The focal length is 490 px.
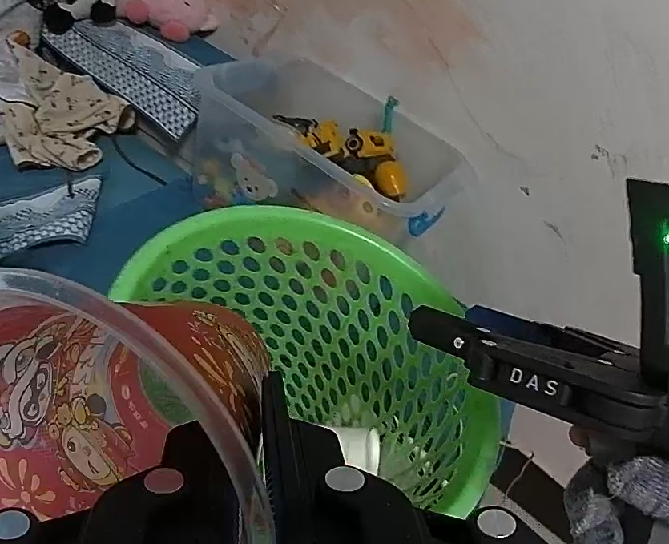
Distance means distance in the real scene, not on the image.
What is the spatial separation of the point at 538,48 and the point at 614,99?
15.7 centimetres

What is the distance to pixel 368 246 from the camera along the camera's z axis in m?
0.402

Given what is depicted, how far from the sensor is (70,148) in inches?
33.01

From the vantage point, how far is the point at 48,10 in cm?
92.6

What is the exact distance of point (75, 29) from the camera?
3.185 feet

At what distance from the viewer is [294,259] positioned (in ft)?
1.347

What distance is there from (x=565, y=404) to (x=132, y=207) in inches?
32.04

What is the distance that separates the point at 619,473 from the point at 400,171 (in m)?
0.723

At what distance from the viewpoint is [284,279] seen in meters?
0.423

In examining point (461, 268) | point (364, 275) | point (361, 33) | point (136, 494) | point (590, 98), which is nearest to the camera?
point (136, 494)

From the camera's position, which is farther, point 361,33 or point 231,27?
point 231,27

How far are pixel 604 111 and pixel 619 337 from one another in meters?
0.425

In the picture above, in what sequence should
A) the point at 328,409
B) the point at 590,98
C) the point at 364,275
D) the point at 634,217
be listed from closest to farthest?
the point at 634,217 → the point at 364,275 → the point at 328,409 → the point at 590,98

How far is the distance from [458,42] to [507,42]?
9.2cm

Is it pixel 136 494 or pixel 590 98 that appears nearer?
pixel 136 494

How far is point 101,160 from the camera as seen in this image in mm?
884

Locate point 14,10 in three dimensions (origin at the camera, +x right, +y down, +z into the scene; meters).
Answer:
(-0.708, -0.611, 0.838)

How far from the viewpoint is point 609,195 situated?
776 mm

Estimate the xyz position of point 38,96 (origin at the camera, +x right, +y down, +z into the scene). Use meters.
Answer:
(-0.598, -0.368, 0.837)

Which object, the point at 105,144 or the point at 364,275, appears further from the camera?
the point at 105,144

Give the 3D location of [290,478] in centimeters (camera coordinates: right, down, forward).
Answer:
(-0.7, 3.7, 8.3)

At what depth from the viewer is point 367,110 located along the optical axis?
0.933 m

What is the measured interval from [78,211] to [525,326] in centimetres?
72.5
